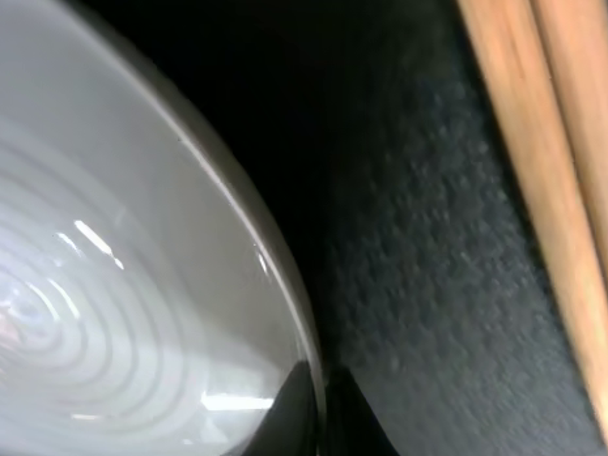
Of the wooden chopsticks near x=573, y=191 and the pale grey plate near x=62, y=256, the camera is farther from the pale grey plate.
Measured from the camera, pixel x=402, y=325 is 9.2 cm away.
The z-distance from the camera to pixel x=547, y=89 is 6.1 cm.
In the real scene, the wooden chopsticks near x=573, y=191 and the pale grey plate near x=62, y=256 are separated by 10.4 cm, point to point.
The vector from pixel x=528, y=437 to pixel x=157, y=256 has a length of 9.7 cm.
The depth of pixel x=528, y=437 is 10.0 cm.
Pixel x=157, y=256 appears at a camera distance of 9.1 cm.
